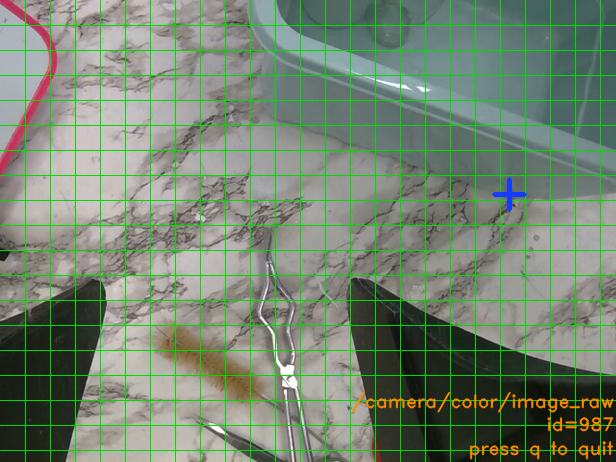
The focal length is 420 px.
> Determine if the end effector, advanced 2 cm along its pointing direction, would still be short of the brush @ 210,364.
Yes.
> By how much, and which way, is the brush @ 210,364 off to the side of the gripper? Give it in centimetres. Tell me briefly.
About 2.1 cm to the left.
